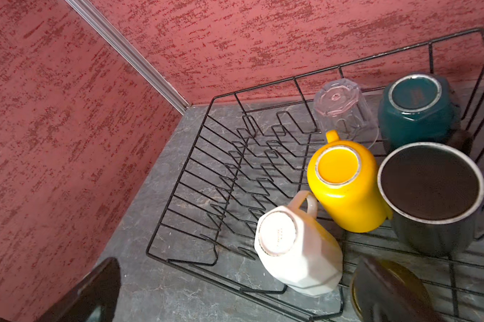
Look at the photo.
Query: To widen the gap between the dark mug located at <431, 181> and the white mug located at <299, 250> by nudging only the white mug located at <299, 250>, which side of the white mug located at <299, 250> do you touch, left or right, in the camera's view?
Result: right
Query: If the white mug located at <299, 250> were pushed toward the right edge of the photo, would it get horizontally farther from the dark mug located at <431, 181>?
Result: no
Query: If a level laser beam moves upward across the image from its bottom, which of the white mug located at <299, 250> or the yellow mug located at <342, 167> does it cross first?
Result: the white mug
